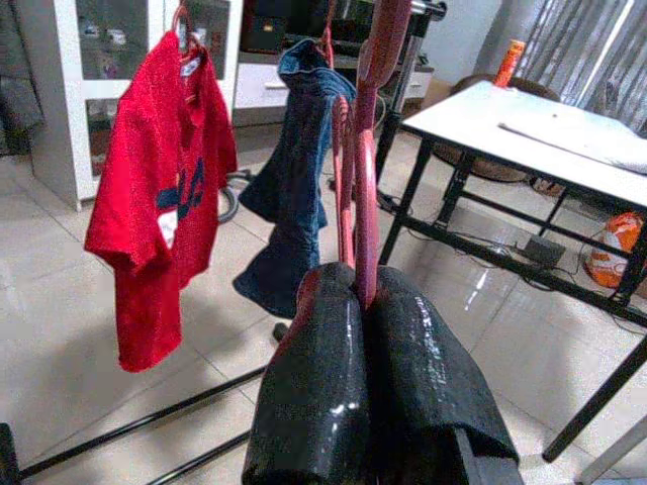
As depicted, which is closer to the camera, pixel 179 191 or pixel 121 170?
pixel 121 170

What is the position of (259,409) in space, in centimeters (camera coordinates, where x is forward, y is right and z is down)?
(6.1, -1.0, 2.5)

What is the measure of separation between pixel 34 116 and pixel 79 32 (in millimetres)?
313

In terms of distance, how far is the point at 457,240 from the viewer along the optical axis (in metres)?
0.89

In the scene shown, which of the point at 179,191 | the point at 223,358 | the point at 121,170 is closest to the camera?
the point at 121,170

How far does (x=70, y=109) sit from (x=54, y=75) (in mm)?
96

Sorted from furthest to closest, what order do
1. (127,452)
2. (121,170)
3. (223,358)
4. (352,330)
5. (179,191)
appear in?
(223,358), (127,452), (179,191), (121,170), (352,330)

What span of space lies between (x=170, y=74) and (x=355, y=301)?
0.47 metres

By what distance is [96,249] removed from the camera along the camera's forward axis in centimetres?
40.7

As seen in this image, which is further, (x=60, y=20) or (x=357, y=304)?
(x=60, y=20)

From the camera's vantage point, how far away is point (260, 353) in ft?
3.54

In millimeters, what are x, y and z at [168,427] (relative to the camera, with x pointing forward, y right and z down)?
(854, -334, 393)

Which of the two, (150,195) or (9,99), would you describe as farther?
(9,99)

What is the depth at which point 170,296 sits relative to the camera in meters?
0.55

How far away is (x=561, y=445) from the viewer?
0.97 metres

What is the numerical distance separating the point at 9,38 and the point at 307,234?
1195mm

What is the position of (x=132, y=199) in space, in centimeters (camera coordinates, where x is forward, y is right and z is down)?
(44.4, -21.2, -4.5)

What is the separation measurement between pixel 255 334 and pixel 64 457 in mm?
491

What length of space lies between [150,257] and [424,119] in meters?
0.64

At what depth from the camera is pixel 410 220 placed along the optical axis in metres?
0.93

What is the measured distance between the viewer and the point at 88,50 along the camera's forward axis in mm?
1189

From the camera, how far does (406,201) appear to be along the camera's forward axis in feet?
3.04

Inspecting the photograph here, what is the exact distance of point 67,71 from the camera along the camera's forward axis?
1124 millimetres
